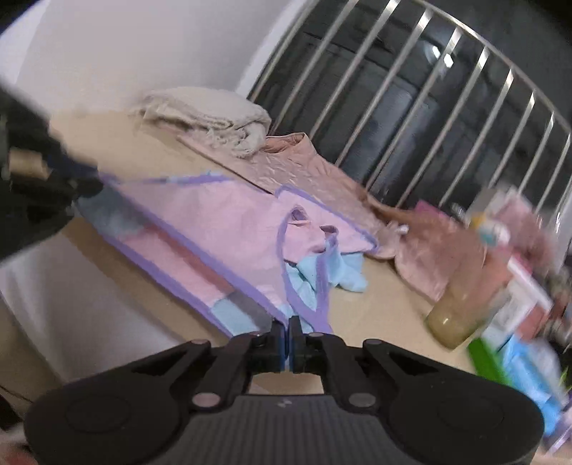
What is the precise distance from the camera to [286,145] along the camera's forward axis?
0.868 metres

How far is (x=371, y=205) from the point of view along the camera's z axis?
783 mm

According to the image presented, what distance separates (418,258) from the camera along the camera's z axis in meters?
0.595

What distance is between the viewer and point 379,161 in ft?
2.985

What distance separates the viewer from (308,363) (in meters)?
0.090

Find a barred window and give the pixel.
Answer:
(429,107)

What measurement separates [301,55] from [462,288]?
1015mm

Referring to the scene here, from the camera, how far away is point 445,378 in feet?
0.196

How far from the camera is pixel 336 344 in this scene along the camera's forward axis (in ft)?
0.290

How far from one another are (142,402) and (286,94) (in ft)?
3.514

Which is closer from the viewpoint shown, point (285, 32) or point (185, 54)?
point (185, 54)

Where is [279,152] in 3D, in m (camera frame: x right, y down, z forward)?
(-0.026, -0.362, 0.860)

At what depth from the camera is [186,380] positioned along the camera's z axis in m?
0.067

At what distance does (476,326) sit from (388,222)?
19.87 inches

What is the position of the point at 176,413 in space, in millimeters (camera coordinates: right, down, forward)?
(-25, 35, 50)

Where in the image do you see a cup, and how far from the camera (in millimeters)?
(461, 308), 284 millimeters

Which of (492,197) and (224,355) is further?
(492,197)

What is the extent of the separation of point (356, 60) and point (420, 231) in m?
0.654
